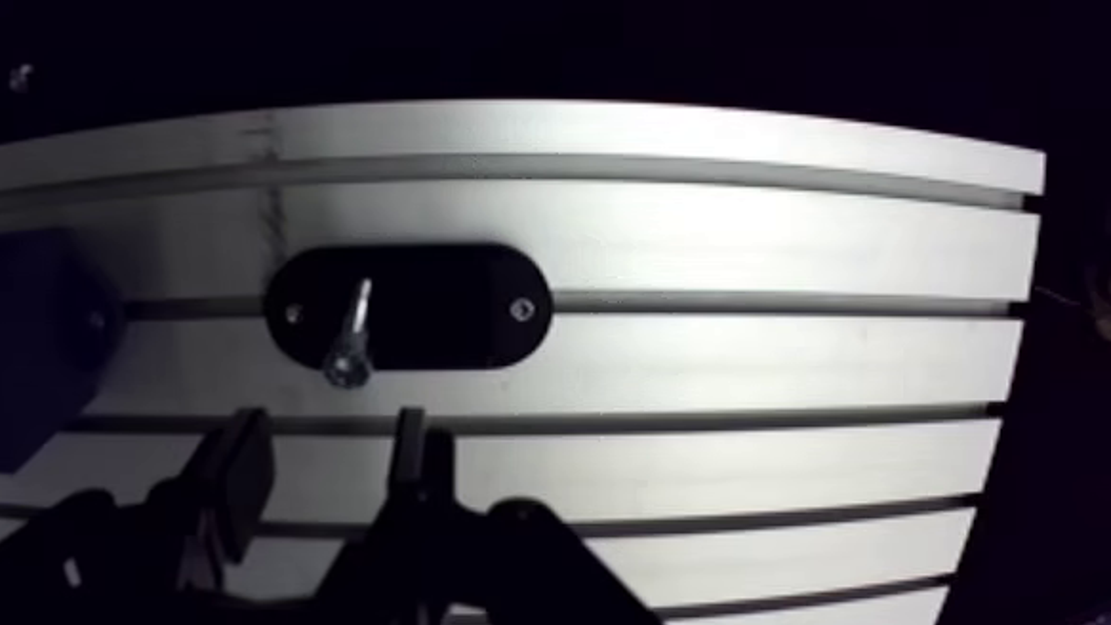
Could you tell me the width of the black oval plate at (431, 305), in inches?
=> 1.7 inches.
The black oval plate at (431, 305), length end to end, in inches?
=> 4.1 inches.
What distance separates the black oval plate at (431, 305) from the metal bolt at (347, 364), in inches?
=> 1.7 inches.
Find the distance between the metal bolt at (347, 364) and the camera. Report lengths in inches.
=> 8.8 inches.
